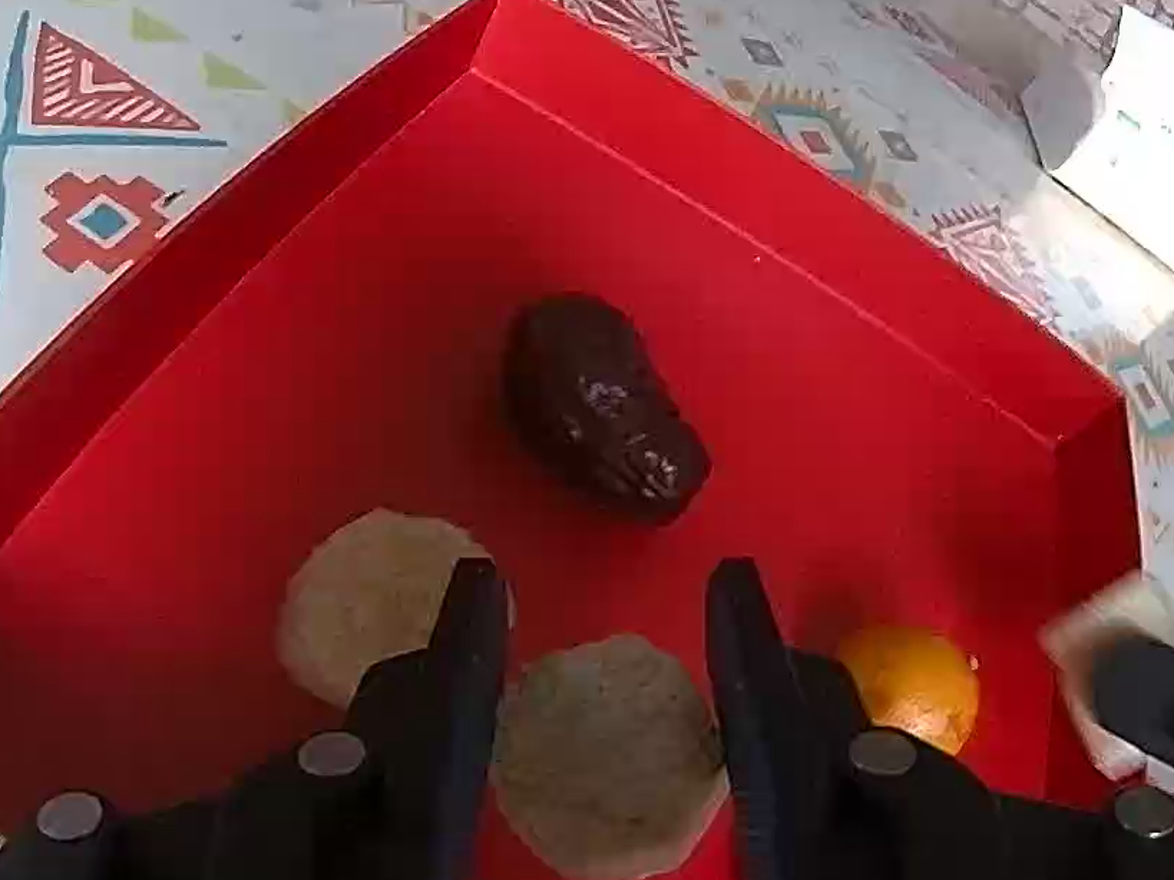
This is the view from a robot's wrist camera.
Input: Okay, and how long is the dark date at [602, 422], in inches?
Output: 2.0 in
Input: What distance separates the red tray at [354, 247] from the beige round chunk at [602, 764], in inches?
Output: 5.3 in
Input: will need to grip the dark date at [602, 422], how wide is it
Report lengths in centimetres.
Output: 3.0 cm
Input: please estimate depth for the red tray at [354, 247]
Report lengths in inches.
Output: 7.8 in
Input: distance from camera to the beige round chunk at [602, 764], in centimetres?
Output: 10.7 cm
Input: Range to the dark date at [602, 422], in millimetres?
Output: 170 mm
